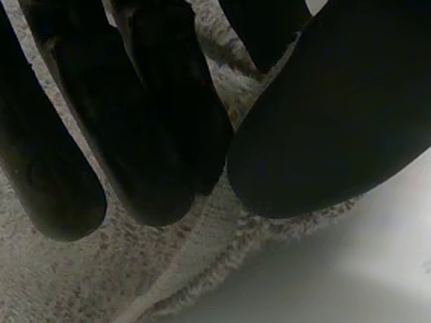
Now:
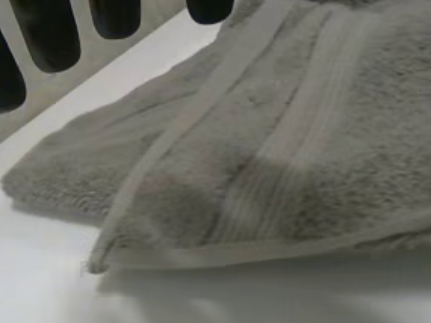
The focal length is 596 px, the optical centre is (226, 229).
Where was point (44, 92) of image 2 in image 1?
out of view
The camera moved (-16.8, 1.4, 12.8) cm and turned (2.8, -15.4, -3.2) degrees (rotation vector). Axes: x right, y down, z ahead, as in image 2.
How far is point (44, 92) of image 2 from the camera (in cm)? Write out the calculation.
Same point in image 1: out of view, so can't triangulate
Estimated depth: about 61.2 cm
